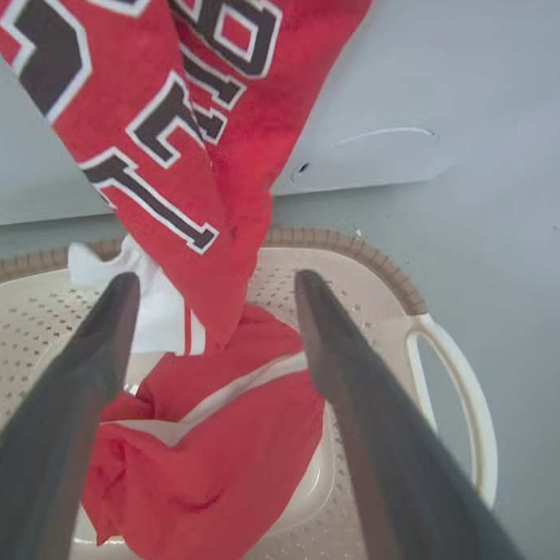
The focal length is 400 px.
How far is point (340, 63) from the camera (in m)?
0.20
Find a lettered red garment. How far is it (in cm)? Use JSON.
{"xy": [191, 494], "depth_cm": 25.2}
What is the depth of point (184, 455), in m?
0.26
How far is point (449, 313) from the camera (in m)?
0.39
